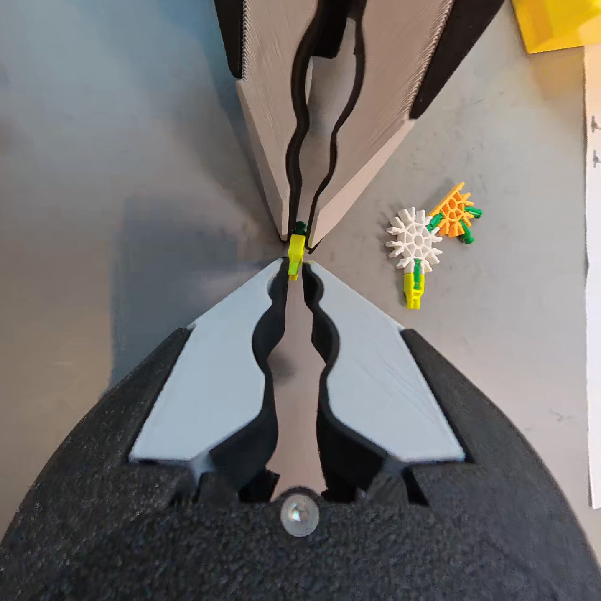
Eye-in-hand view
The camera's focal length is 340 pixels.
The surface at (x=533, y=392) is how far from the surface at (x=143, y=338)? Use mm. Just the number. -> 253
Which is closer: the surface at (x=104, y=281), the surface at (x=533, y=392)? -> surface at (x=104, y=281)
When you look at this photo, can you tell me which of the two, the surface at (x=341, y=35) or the surface at (x=334, y=486), is positioned farther away from the camera that took it? -> surface at (x=334, y=486)
Is the surface at (x=143, y=338) located more distant from the camera compared to the surface at (x=548, y=123)? -> no
